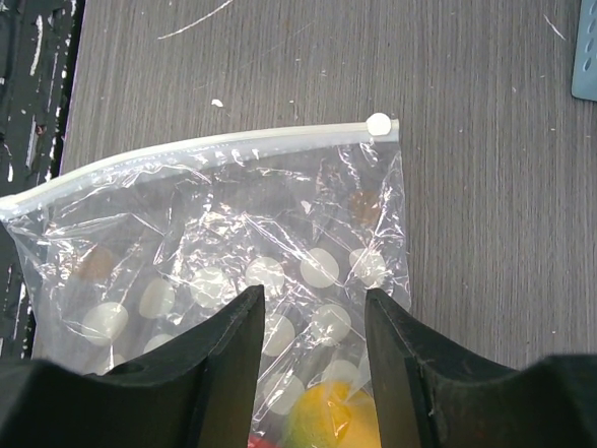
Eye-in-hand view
Question: If the photo were flipped upside down, which of the yellow-green fruit seen at column 332, row 446 or the zip strip seen at column 303, row 137 would end up nearer the top edge? Answer in JSON.
Answer: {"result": "the yellow-green fruit"}

Question: Suppose the picture is drawn on a screen starting at its bottom row. Which shows up first, the yellow-green fruit seen at column 332, row 446 or the zip strip seen at column 303, row 137? Answer in JSON.
Answer: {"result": "the yellow-green fruit"}

